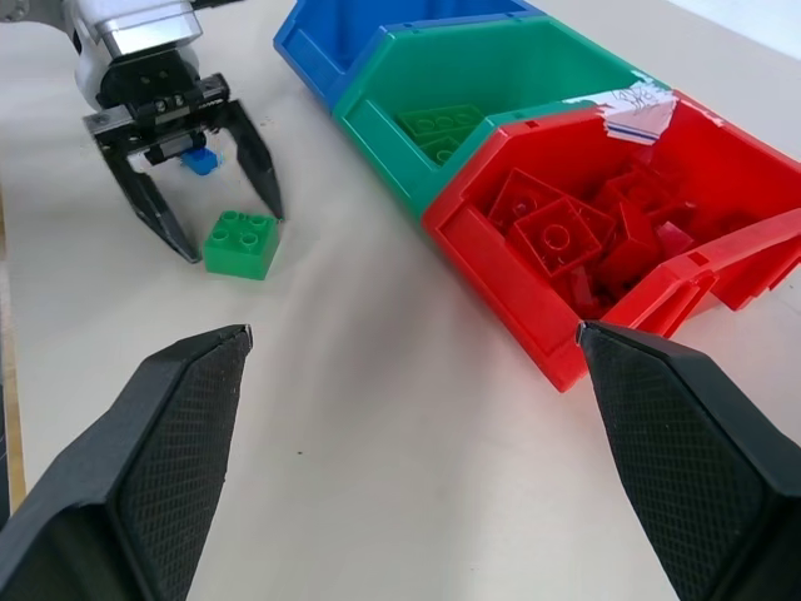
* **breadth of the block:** 4 cm.
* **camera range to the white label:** 29 cm.
